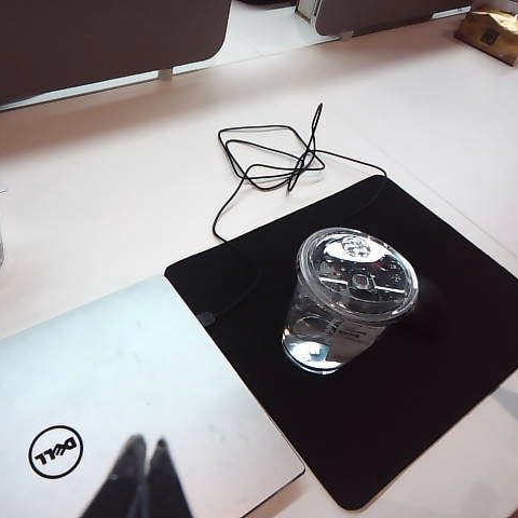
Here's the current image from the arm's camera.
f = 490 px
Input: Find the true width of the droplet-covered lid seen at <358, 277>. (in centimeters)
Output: My estimate is 9.7 cm.
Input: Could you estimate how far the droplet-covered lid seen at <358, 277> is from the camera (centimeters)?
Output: It's roughly 39.3 cm from the lens.
